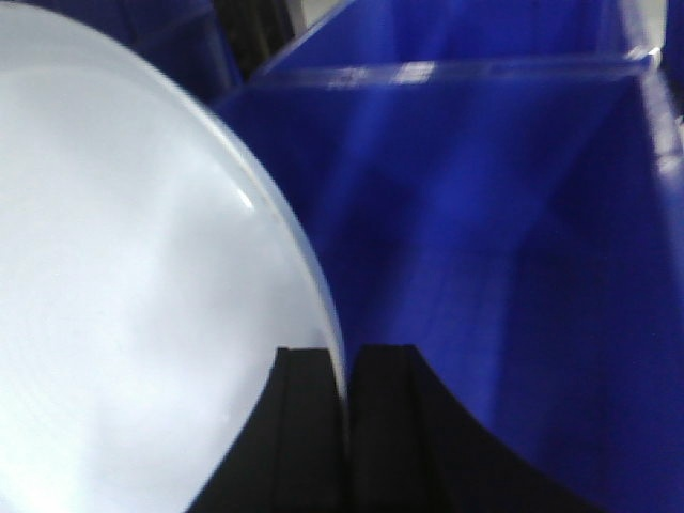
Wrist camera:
**dist the white plate @ (x=128, y=320) to the spot at pixel (x=258, y=142)? Round it. Tell me briefly.**
Around 36 cm.

**Need the closer of the white plate @ (x=128, y=320) and the spot at pixel (x=546, y=48) to the camera. Tell me briefly.**
That's the white plate @ (x=128, y=320).

**Which is the far one, the spot at pixel (x=258, y=142) or the spot at pixel (x=473, y=397)? Tell me briefly.**
It would be the spot at pixel (x=258, y=142).

